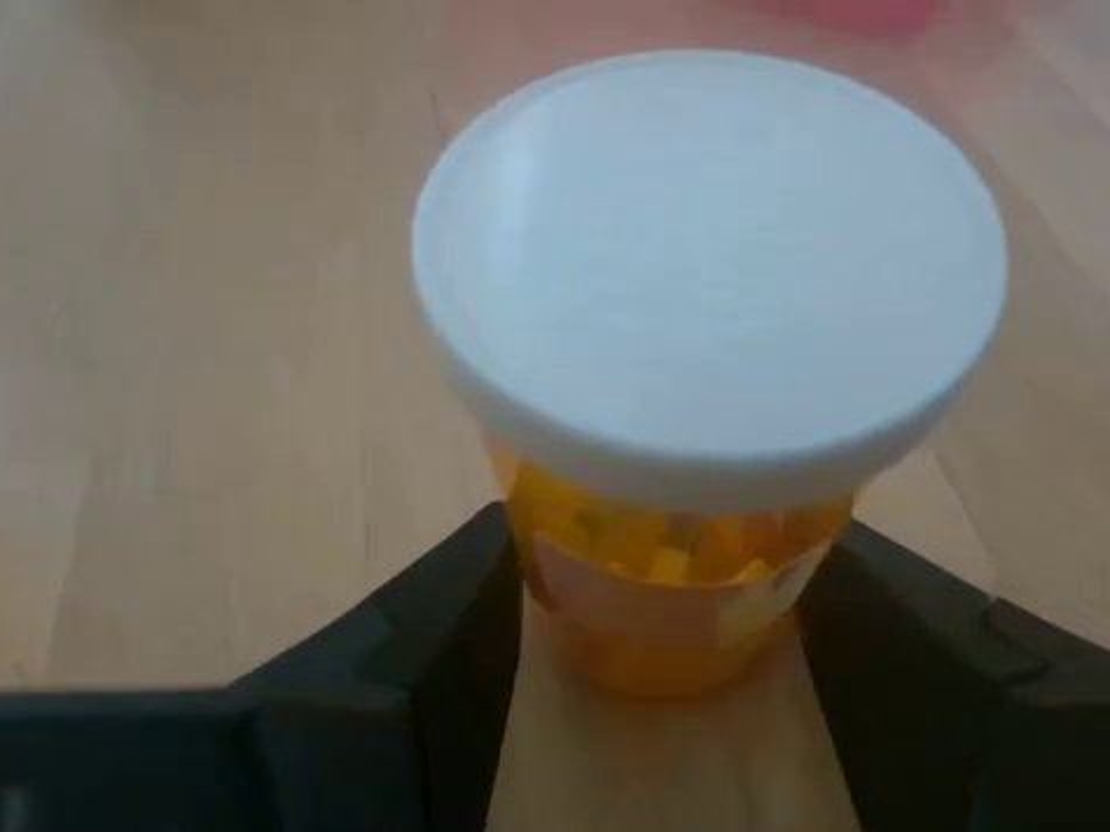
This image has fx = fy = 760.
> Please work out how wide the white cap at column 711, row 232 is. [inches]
1.7 inches.
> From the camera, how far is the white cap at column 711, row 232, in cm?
5.8 centimeters.
